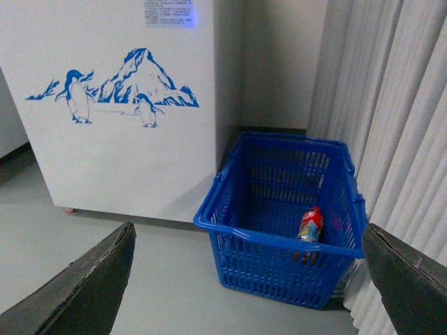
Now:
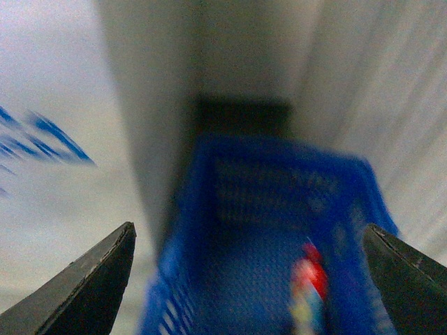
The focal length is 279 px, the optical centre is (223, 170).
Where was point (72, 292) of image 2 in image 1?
on the gripper
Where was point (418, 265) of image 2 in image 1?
on the gripper
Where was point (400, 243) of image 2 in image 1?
on the gripper
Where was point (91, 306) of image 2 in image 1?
on the gripper
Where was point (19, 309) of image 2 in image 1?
on the gripper
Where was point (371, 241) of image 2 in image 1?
on the gripper
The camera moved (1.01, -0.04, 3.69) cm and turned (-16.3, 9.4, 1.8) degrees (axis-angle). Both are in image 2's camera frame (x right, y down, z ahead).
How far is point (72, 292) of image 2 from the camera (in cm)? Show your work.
Same point in image 1: it moves with the camera, so can't triangulate
Depth by eye ≈ 6.6 cm
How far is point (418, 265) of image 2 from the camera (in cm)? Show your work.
Same point in image 1: it moves with the camera, so can't triangulate
Depth by eye ≈ 7.6 cm
